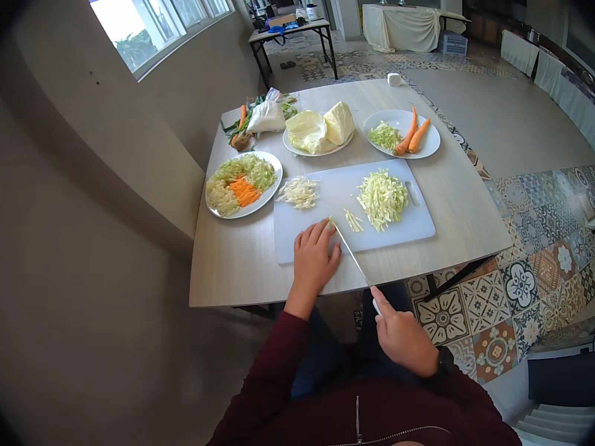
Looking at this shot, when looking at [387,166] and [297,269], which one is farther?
[387,166]

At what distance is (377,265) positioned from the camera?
43.3 cm

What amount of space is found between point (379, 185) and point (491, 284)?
1.063 metres

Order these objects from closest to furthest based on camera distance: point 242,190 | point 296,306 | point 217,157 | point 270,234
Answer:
1. point 296,306
2. point 270,234
3. point 242,190
4. point 217,157

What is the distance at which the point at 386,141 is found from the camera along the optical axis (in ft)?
1.795

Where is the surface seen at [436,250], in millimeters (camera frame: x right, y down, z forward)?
(292, 56, 415)

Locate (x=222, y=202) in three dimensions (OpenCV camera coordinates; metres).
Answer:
(-0.193, -0.054, 0.565)

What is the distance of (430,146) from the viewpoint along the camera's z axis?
1.760 feet

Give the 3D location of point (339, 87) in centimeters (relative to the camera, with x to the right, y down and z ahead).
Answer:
(17.0, -55.6, 80.6)

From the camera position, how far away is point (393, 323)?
0.286m

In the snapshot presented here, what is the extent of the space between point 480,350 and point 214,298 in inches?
49.46

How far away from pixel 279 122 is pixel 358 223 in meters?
0.426

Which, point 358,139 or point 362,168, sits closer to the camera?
point 362,168

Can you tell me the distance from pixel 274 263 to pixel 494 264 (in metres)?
1.286

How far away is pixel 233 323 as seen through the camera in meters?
0.883

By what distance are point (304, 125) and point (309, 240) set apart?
0.367 meters

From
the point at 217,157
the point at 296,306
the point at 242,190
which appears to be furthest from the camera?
the point at 217,157

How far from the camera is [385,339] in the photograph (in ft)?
0.935

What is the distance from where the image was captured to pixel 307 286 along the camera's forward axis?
1.343 ft

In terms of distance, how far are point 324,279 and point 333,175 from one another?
0.265m

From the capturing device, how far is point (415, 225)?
0.439 meters

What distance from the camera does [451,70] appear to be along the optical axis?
2.059 m

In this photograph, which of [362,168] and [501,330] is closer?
[362,168]
